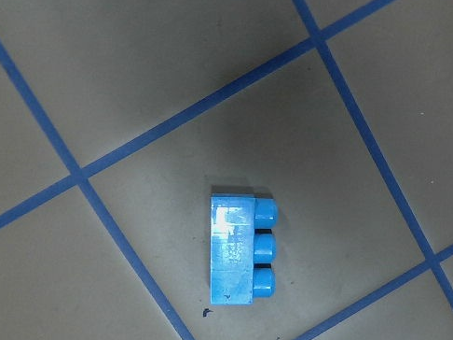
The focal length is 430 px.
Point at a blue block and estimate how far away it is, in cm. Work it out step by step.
Location: (240, 248)
Opposite edges: (244, 195), (244, 304)
Size in the image = 304 - 195 = 109 px
True size ≈ 9.5 cm
Distance = focal length * true size / size in the image = 430 * 9.5 / 109 = 37.5 cm
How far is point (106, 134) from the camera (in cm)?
37.4
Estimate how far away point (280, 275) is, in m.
0.41
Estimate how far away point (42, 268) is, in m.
0.38
